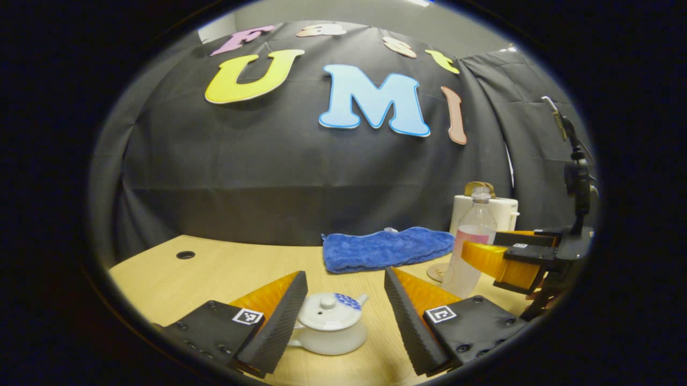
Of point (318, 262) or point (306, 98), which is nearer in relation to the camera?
point (318, 262)

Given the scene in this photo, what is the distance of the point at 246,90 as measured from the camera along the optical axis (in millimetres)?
380

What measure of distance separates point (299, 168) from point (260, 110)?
24.9cm

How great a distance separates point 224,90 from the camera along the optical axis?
358mm

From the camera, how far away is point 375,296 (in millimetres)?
248

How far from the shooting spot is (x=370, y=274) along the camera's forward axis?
1.083 feet

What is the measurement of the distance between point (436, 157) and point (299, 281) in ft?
2.030

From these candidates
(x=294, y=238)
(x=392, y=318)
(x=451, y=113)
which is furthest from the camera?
(x=451, y=113)

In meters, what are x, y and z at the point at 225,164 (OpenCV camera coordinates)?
(-0.343, -0.106, 0.403)

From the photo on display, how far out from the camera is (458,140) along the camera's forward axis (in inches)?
22.35

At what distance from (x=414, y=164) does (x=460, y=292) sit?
45.9 cm

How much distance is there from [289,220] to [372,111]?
18.15 inches

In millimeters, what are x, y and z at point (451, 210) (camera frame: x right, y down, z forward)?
(432, 65, 590)

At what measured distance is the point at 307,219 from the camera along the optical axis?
1.588 ft

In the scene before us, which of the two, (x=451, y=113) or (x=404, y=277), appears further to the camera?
(x=451, y=113)

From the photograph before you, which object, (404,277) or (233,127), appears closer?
(404,277)

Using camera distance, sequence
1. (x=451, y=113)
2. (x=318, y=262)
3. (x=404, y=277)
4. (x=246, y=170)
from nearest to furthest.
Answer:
(x=404, y=277)
(x=318, y=262)
(x=246, y=170)
(x=451, y=113)

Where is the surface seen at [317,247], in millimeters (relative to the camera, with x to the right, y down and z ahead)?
(-79, 175, 494)

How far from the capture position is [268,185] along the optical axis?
0.441m

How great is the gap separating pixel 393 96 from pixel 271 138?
0.441m

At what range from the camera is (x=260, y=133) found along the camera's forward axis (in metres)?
0.422

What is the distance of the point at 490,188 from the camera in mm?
394

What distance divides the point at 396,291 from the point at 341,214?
404 millimetres
